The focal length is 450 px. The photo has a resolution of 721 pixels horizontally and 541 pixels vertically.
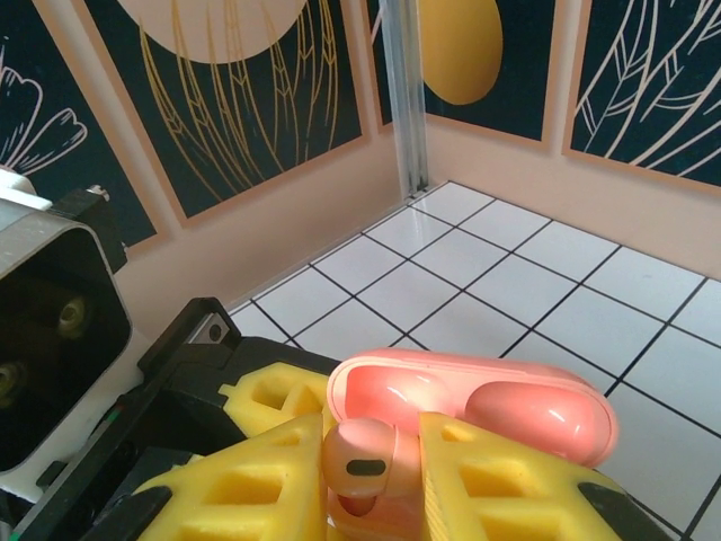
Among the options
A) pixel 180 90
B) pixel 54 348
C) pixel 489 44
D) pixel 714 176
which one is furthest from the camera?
pixel 489 44

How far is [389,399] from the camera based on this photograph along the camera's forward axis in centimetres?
10.3

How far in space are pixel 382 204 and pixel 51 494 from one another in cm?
74.3

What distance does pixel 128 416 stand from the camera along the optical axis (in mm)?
121

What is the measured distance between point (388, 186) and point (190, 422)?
28.07 inches

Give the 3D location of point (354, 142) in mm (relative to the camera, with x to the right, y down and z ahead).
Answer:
(-10, -215, 722)

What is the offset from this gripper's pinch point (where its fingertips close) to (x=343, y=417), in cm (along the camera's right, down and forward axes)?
(-0.6, -0.2, 0.9)

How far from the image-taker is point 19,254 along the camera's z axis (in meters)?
0.081

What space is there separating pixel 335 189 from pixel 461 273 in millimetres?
265

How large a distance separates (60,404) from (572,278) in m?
0.563

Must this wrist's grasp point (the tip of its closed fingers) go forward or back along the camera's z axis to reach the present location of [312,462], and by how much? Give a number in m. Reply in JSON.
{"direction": "back", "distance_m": 0.023}

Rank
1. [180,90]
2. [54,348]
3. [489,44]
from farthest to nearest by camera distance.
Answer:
[489,44] > [180,90] > [54,348]

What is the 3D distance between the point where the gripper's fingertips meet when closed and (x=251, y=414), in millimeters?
40

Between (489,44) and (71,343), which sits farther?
(489,44)

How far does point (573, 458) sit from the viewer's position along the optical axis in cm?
8.9

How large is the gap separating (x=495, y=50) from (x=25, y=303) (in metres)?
0.636

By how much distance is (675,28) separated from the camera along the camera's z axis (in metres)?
0.427

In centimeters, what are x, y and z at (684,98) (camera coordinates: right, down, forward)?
(33.0, -18.0, 44.9)

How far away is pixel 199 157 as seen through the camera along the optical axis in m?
0.575

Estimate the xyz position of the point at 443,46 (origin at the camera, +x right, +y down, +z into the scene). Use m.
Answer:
(0.122, -0.335, 0.649)

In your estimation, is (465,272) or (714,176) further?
(465,272)

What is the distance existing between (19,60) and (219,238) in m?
0.291

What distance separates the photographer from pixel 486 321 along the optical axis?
0.521 metres

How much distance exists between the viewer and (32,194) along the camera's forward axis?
111 mm

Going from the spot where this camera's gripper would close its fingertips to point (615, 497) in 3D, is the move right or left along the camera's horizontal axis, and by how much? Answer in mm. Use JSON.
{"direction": "right", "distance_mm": 32}

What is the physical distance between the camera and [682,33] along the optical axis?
42.5 centimetres

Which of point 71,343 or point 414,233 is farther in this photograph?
point 414,233
